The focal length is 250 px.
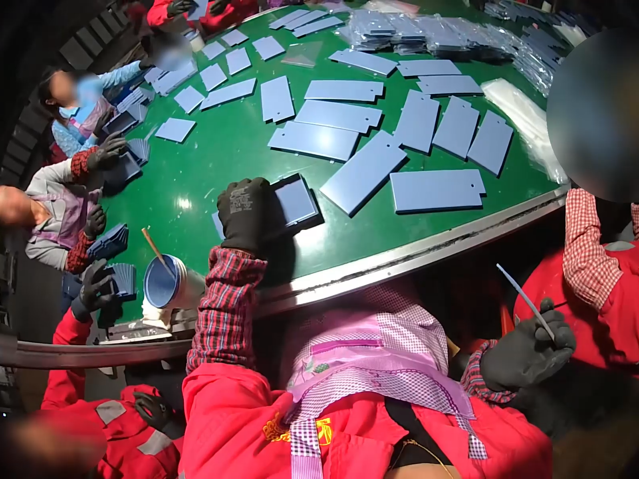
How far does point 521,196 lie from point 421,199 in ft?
0.776

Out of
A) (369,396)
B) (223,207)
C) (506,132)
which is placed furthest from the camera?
(506,132)

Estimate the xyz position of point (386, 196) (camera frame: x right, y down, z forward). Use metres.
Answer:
(0.118, -0.076, 0.420)

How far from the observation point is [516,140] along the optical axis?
0.401m

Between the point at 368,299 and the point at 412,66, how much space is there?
2.024ft

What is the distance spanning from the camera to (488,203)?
1.257ft

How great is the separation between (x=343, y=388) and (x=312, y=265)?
23.0cm

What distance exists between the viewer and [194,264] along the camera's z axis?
472mm

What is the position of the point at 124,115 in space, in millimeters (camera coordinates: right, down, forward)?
(-796, -498, 665)

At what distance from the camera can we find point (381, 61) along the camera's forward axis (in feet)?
1.763

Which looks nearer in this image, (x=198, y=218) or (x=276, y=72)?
(x=198, y=218)

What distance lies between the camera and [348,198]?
432 mm

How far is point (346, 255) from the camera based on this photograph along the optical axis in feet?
1.351

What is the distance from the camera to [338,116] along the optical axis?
0.491 metres

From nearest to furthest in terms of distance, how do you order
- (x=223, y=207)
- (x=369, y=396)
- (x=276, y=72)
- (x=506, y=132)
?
1. (x=369, y=396)
2. (x=223, y=207)
3. (x=506, y=132)
4. (x=276, y=72)

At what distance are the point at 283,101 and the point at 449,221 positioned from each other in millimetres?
476

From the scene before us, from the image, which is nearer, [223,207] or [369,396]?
[369,396]

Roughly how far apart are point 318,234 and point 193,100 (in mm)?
670

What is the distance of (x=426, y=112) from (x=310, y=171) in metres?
0.296

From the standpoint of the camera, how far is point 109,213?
636 millimetres

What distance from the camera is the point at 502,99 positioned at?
0.434 metres

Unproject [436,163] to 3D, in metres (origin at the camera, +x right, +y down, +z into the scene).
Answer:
(0.230, -0.150, 0.428)
